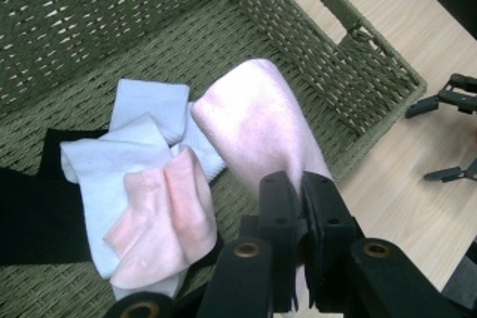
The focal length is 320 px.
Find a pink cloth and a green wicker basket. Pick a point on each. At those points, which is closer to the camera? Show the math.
Pink cloth: at (161, 237), depth ≈ 23.6 cm
Green wicker basket: at (43, 54), depth ≈ 27.7 cm
Comparison: 23.6 < 27.7
Closer to the camera: pink cloth
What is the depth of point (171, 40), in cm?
35.4
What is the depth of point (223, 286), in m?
0.060
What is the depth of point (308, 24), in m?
0.330
